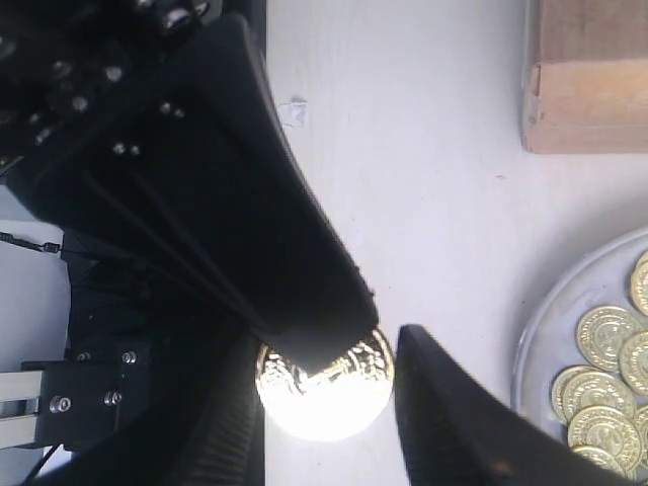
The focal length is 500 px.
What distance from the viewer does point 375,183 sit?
0.337 metres

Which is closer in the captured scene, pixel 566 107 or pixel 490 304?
pixel 566 107

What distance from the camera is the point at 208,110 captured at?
93mm

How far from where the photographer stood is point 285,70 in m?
0.384

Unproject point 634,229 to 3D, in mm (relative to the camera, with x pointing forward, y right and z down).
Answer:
(275, 170, 3)

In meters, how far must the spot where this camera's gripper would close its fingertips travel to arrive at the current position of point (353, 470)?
0.216

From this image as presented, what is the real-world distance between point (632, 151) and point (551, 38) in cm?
11.1

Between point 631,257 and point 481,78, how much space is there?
0.141 m

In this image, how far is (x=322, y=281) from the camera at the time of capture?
0.104 metres

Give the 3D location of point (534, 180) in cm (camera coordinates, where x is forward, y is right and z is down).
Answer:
(30.0, 12.6, -2.6)

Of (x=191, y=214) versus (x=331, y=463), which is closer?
(x=191, y=214)

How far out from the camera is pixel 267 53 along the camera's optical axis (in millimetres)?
394

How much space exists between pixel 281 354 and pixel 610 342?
221 millimetres

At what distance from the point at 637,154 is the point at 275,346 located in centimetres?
26.3

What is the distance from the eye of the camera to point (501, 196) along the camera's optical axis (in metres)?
0.305

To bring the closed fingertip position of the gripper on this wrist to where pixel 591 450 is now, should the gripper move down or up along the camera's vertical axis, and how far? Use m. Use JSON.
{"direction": "down", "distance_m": 0.081}

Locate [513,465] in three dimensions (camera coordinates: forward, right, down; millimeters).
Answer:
(65, 25, 31)

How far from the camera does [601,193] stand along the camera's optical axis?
0.285 meters

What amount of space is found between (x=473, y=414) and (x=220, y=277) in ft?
0.176

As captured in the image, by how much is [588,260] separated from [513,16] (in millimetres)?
166

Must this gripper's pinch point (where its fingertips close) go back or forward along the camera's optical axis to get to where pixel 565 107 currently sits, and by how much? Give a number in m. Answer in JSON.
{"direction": "forward", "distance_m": 0.116}

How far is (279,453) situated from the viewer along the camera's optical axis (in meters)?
0.321

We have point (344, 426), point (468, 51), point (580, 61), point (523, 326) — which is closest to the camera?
point (344, 426)

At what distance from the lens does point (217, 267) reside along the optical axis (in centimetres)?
10.1

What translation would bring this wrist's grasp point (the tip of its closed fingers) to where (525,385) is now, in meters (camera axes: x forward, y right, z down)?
(0.150, 0.108, 0.053)

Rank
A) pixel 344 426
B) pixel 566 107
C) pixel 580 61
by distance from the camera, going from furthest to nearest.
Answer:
1. pixel 566 107
2. pixel 580 61
3. pixel 344 426

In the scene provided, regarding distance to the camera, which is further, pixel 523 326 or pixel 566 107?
pixel 523 326
